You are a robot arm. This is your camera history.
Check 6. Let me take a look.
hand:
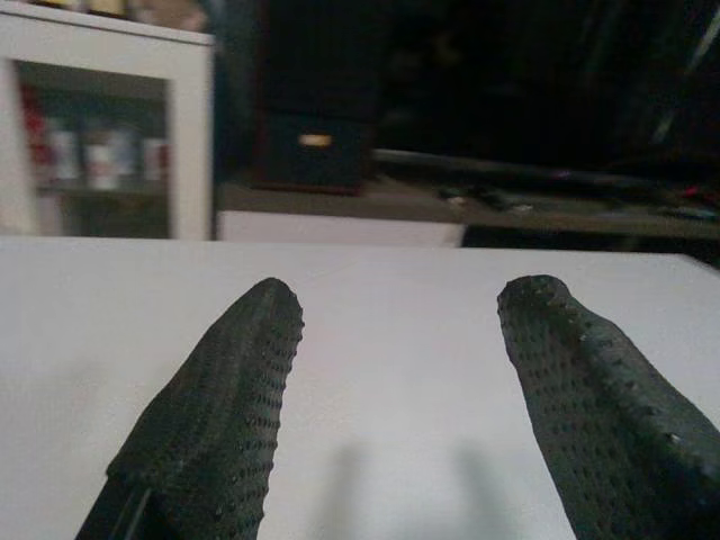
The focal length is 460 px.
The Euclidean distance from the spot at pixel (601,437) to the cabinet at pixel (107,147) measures 40.1 inches.
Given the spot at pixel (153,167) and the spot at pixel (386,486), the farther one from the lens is the spot at pixel (153,167).
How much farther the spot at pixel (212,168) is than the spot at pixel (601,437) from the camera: 33.6 inches.
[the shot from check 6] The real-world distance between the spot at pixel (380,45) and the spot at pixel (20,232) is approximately 30.2 inches.
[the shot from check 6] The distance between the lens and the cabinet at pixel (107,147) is 35.1 inches.
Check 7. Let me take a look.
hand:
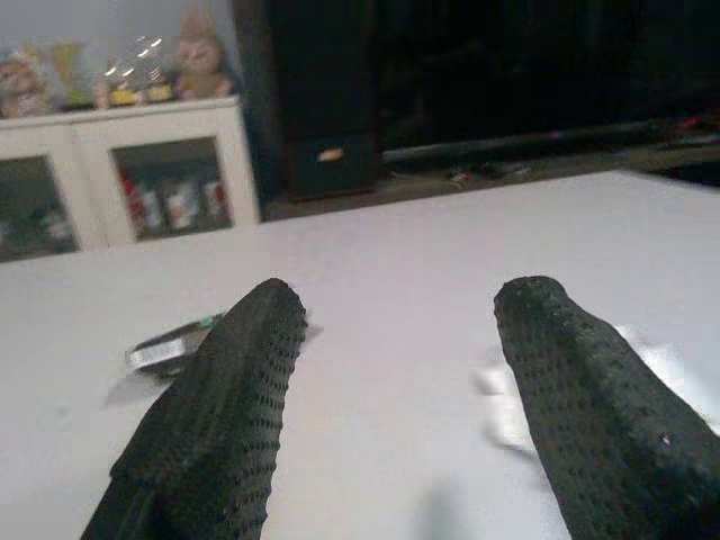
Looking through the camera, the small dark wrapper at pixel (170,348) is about 12.6 inches away.
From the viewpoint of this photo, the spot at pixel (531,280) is 3.7 inches away.
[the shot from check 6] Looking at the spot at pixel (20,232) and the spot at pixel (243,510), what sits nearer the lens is the spot at pixel (243,510).
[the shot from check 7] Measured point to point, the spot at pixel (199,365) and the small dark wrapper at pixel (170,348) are 10.8 inches apart.
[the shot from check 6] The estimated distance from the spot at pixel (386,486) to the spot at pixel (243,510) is 7.4 inches.
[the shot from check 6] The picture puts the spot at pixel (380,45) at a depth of 34.8 inches.
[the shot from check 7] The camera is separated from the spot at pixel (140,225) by 44.3 inches.
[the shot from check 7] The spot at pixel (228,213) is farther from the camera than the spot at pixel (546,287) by 42.7 inches.
